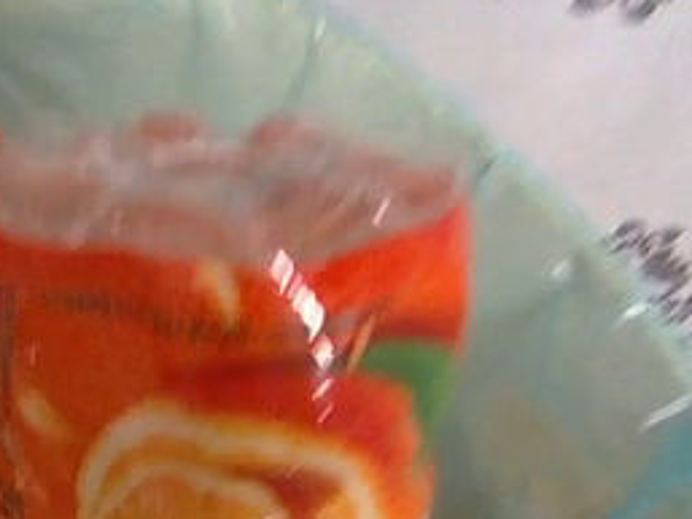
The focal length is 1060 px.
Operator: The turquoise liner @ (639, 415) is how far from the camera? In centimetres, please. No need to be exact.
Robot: 20 cm
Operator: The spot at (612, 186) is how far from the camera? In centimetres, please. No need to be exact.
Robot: 31 cm
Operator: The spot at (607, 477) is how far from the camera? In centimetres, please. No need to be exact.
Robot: 20 cm
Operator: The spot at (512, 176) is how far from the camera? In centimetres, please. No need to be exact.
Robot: 21 cm
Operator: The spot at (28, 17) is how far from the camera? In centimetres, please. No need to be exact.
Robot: 21 cm
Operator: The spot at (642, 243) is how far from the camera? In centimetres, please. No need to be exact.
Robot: 34 cm
